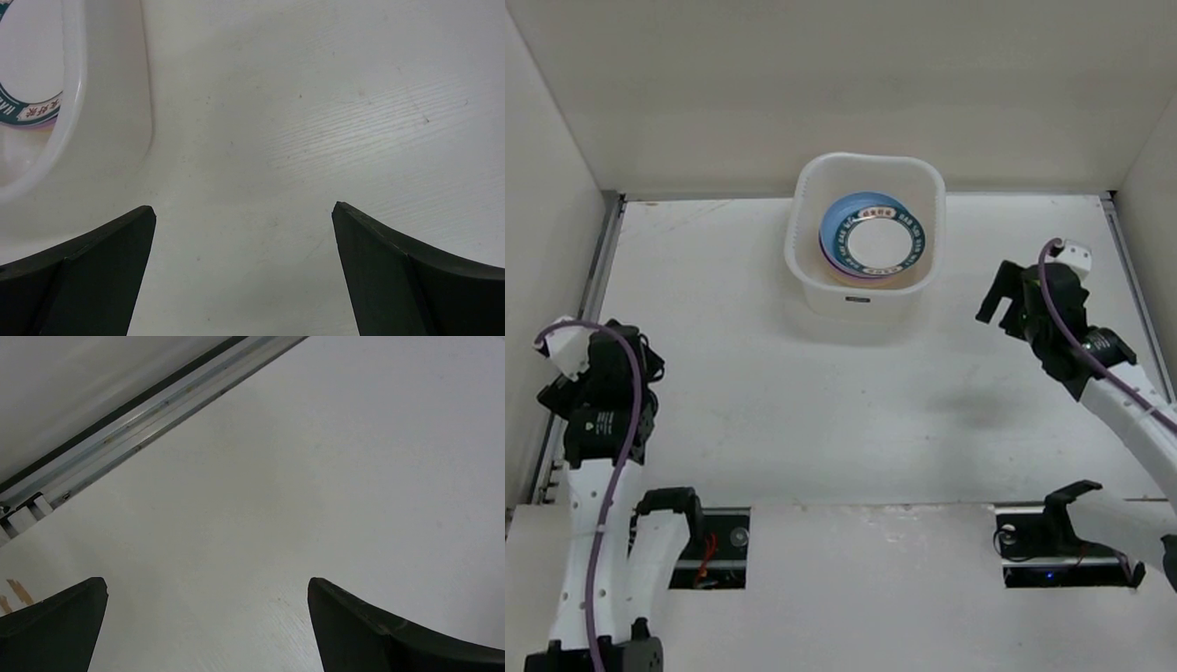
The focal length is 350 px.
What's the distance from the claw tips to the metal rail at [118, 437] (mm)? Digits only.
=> 255
